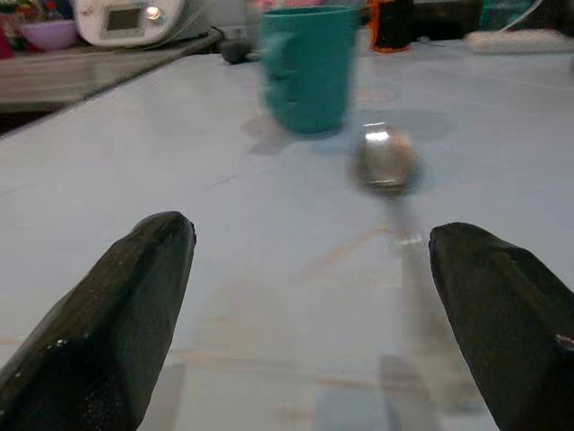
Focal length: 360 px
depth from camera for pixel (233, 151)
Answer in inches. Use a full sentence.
Pixel (233, 151) has a depth from the camera of 11.3 in.
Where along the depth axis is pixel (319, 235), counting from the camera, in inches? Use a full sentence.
The camera sees pixel (319, 235) at a depth of 7.2 in.
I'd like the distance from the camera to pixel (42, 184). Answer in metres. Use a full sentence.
Pixel (42, 184) lies at roughly 0.260 m from the camera.
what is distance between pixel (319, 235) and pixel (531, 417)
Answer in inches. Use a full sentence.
The direct distance between pixel (319, 235) and pixel (531, 417) works out to 5.0 in.
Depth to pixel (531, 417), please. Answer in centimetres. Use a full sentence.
The distance between the lens and pixel (531, 417) is 6.2 cm.
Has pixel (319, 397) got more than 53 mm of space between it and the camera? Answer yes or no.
Yes
